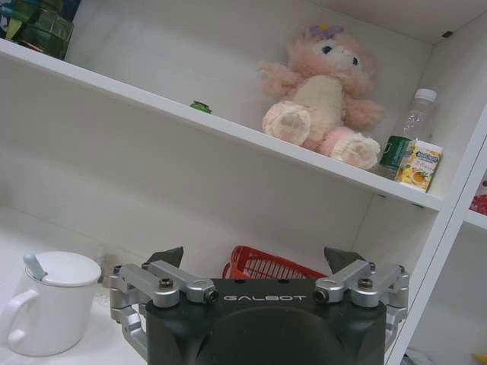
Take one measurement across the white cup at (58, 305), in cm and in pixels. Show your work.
Actual span ≈ 9.1 cm
Edge pixels: (16, 295), (89, 314)
Apparent span = √((89 − 16)² + (314 − 295)²) = 75 px
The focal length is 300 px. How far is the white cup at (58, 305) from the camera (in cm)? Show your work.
Depth = focal length × actual span ÷ apparent span = 300 × 9.1 ÷ 75 = 36.4 cm
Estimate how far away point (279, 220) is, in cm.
68.2
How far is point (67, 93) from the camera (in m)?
0.68
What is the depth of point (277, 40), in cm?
64.9
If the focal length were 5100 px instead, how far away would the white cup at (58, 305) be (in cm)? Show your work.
Depth = focal length × actual span ÷ apparent span = 5100 × 9.1 ÷ 75 = 618.8 cm
